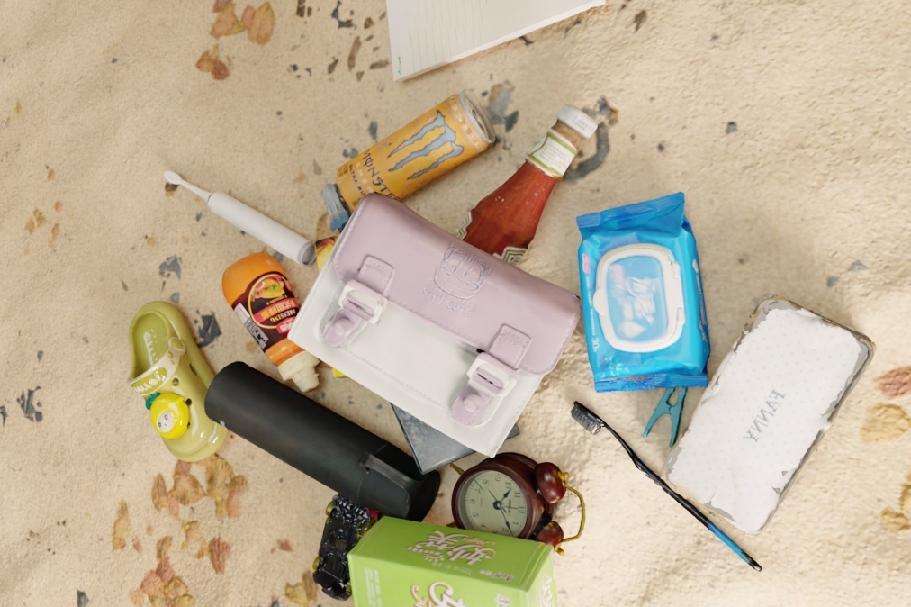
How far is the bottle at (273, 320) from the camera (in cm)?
83.7
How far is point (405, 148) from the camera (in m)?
0.742
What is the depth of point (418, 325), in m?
0.629
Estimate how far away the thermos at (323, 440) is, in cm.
79.0
